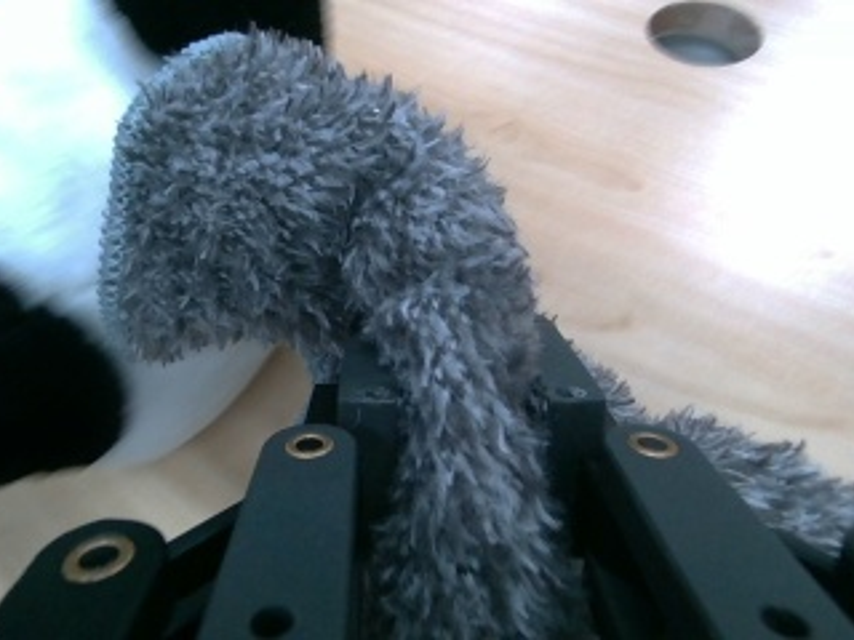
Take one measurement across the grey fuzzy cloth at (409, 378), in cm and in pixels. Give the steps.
True size ≈ 9.6 cm
Edges: (153, 77), (576, 575)
Size in pixels = √((576 - 153)² + (575 - 77)²) = 653 px
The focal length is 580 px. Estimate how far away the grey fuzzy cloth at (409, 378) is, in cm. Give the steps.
Depth = focal length × true size / size in pixels = 580 × 9.6 / 653 = 8.5 cm
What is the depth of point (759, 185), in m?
0.216
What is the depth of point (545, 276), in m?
0.203
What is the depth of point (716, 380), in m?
0.178
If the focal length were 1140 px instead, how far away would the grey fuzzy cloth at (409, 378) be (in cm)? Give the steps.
Depth = focal length × true size / size in pixels = 1140 × 9.6 / 653 = 16.8 cm
